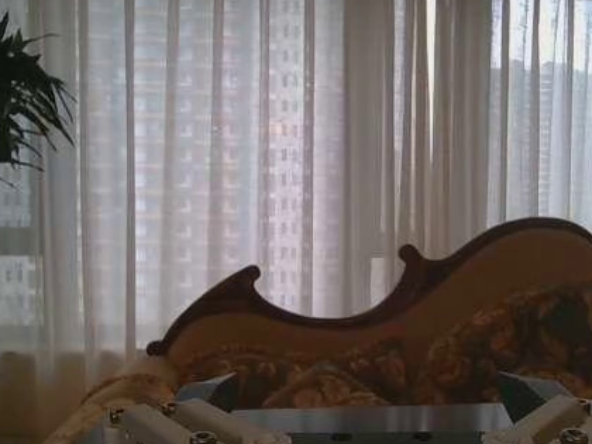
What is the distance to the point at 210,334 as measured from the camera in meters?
1.825

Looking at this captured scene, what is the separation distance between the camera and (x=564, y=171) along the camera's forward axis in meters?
2.610

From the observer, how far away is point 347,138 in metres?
2.515

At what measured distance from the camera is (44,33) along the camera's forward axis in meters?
2.449

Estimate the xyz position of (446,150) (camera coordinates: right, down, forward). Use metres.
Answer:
(0.703, -0.335, 2.577)

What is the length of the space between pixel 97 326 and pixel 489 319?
1641 millimetres

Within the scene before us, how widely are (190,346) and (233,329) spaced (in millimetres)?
144

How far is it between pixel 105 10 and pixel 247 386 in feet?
5.746

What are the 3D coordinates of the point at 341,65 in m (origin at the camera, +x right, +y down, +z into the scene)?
(0.208, -0.697, 2.523)

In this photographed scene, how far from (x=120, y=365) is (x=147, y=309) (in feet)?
0.880

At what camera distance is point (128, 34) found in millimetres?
2462

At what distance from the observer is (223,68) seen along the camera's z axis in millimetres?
2487

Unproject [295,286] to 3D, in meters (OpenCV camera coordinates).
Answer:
(-0.001, 0.294, 2.492)

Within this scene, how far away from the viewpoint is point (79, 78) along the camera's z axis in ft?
8.063

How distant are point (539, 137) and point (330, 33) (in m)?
1.102

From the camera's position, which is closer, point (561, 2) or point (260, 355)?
point (260, 355)

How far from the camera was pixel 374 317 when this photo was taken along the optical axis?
1.905m

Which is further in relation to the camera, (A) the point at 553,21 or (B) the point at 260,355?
(A) the point at 553,21

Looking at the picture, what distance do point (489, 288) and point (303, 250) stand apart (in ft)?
2.926

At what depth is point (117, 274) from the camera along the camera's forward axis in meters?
2.444

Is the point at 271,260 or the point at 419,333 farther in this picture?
the point at 271,260
